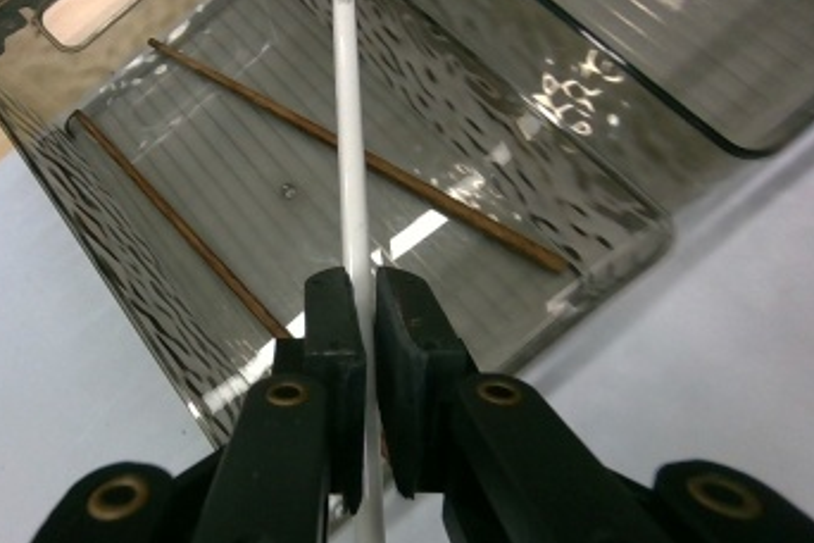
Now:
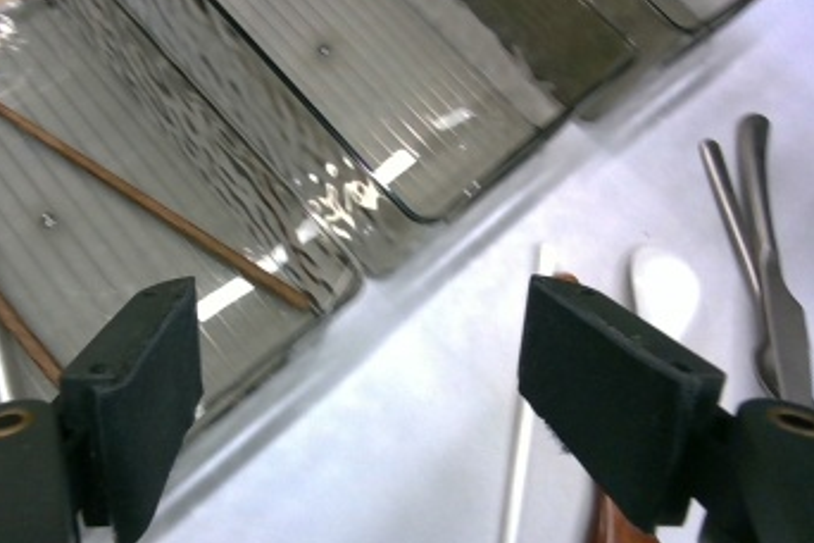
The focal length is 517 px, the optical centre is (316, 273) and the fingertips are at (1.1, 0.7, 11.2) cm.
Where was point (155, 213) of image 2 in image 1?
[389, 174]
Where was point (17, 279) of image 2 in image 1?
[267, 250]
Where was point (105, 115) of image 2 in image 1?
[330, 78]
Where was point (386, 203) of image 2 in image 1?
[690, 138]
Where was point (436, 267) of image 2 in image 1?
[727, 207]
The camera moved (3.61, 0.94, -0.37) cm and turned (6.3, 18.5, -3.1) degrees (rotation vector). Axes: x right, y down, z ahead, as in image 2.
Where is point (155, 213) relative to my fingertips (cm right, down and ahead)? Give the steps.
In image 1: (389, 174)
Lens distortion: small
Corrected for the turn = (389, 174) rotated by (-6.3, -18.5, 3.1) degrees = (224, 232)
Shift in x = 224 - 155 = 69 px
Pixels from centre = 224 - 316 = -92 px
Depth = (focal length * move right - pixels from centre * move ahead) / shift = (517 * 3.61 - (-92) * (-0.37)) / 69 = (1866.37 - 34.04) / 69 = 1832.33 / 69 = 26.6 cm
Right of the camera = (x - centre x) * depth / focal length = (155 - 316) * 26.6 / 517 = -8.3 cm
Down from the camera = (y - centre y) * depth / focal length = (213 - 273) * 26.6 / 517 = -3.1 cm
From the fingertips = (right, down, depth) - fingertips = (-8.3, -3.1, 26.6) - (1.1, 0.7, 11.2) = (-9.4, -3.8, 15.4) cm
Is that point where the fingertips would close? no
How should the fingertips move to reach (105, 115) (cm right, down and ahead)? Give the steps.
In image 1: (330, 78)
Lens distortion: small
Corrected for the turn = (330, 78) rotated by (-6.3, -18.5, 3.1) degrees = (170, 131)
Shift in x = 170 - 105 = 65 px
Pixels from centre = 170 - 316 = -146 px
Depth = (focal length * move right - pixels from centre * move ahead) / shift = (517 * 3.61 - (-146) * (-0.37)) / 65 = (1866.37 - 54.02) / 65 = 1812.35 / 65 = 27.9 cm
Right of the camera = (x - centre x) * depth / focal length = (105 - 316) * 27.9 / 517 = -11.4 cm
Down from the camera = (y - centre y) * depth / focal length = (115 - 273) * 27.9 / 517 = -8.5 cm
From the fingertips = (right, down, depth) - fingertips = (-11.4, -8.5, 27.9) - (1.1, 0.7, 11.2) = (-12.5, -9.2, 16.7) cm
Is that point where the fingertips would close? no
